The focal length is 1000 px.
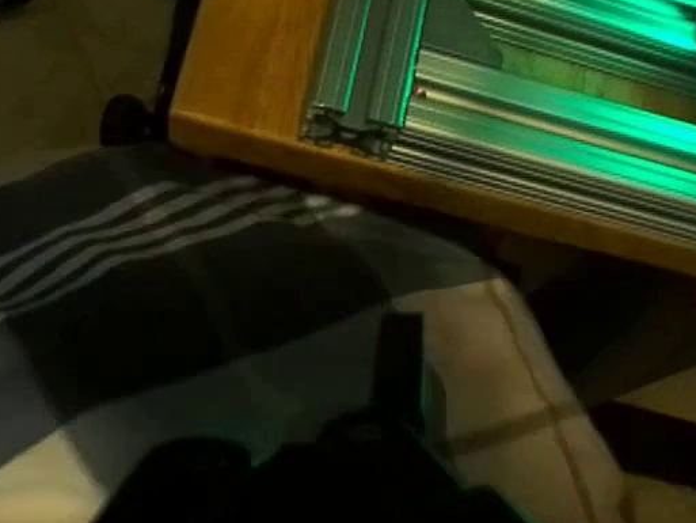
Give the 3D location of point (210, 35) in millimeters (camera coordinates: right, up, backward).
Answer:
(-55, 92, -411)

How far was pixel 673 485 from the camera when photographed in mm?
1166

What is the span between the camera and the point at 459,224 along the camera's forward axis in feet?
1.494

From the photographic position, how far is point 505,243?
0.468m

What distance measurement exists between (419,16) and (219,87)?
3.38 inches

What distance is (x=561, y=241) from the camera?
431 mm

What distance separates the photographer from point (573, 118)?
15.76 inches

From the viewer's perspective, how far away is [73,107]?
3.793 ft

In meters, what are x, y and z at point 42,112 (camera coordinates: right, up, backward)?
(-0.341, 0.169, -1.150)

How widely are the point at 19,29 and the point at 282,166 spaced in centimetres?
86.3

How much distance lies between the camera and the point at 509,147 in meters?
0.392

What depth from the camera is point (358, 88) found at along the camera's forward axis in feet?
1.264

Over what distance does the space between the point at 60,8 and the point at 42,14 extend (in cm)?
2.1

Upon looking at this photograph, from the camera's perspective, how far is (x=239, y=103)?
0.406 meters

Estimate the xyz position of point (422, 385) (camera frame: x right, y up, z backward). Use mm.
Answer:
(11, -18, -145)
